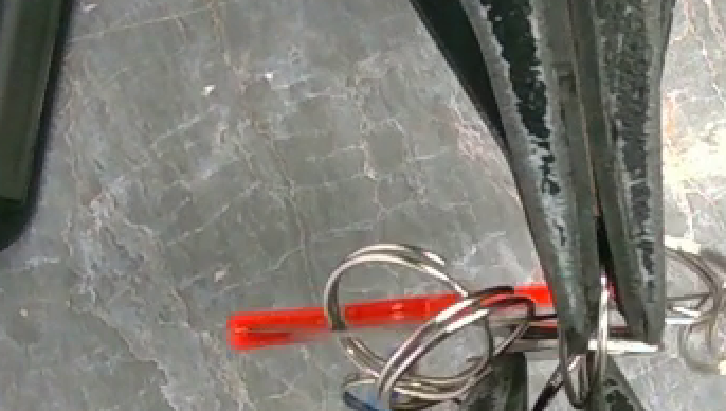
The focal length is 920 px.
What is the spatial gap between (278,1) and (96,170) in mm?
97

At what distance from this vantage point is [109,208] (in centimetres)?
38.1

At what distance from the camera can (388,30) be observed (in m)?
0.377

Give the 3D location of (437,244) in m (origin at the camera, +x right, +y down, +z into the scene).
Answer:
(0.030, 0.015, 0.361)

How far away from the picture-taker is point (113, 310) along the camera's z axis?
374 millimetres

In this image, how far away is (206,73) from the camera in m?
0.385

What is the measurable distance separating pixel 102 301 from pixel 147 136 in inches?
2.59

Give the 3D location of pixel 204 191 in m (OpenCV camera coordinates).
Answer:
(-0.059, -0.005, 0.377)

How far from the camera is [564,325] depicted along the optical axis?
10.5 cm

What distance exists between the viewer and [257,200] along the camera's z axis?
373 mm

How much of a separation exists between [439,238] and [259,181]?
0.073 metres

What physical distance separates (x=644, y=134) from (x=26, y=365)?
1.075 ft

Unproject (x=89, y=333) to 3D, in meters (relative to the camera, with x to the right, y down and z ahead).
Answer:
(-0.100, 0.049, 0.374)

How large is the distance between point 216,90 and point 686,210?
19.2 centimetres

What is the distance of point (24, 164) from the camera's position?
1.219 feet

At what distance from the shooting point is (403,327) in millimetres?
356

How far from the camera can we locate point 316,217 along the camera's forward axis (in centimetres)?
36.9

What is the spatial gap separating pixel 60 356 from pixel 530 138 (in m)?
0.313
